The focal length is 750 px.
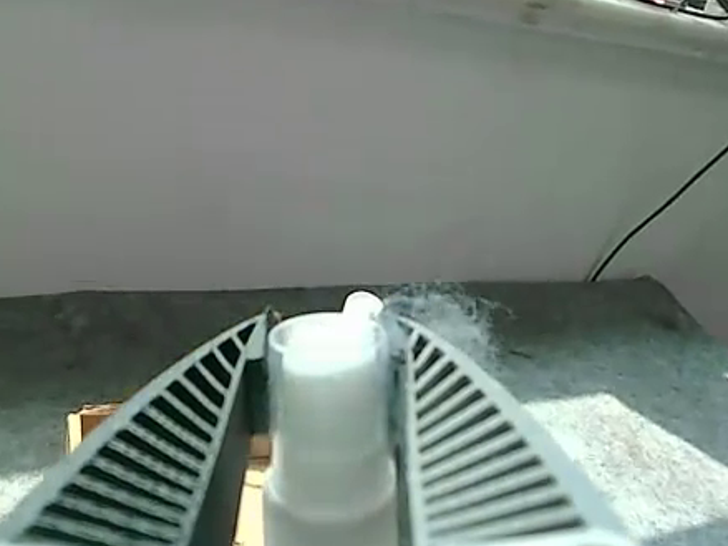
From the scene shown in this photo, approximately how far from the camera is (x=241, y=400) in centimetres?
12.1

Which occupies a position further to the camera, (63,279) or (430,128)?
(430,128)

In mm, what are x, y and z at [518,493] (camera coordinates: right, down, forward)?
(18, 27, 94)

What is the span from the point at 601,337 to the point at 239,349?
0.597m

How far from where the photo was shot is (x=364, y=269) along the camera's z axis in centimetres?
62.4

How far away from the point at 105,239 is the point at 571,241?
42.9cm

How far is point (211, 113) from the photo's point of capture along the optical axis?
472 mm

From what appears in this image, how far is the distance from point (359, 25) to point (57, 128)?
0.654 feet

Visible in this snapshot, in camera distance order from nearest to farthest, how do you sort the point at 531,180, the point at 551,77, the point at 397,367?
the point at 397,367, the point at 551,77, the point at 531,180

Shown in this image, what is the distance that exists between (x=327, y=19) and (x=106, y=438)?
404 mm

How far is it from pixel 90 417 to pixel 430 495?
0.322m

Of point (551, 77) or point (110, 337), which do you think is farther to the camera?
point (551, 77)

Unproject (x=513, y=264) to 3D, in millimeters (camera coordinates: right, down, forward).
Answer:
(137, -8, 702)

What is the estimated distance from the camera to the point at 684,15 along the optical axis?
0.570m

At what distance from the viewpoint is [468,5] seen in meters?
0.475

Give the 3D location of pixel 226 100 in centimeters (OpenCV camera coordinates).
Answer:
(-8.8, -11.1, 47.1)

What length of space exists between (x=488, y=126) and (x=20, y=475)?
40.0cm

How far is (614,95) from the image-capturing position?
614 mm

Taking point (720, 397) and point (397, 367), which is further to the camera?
point (720, 397)

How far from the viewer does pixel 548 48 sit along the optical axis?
0.551m

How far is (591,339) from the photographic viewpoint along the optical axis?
0.675 meters

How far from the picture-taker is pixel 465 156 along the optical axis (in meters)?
0.591

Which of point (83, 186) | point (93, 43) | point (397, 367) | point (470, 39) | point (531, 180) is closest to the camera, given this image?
point (397, 367)
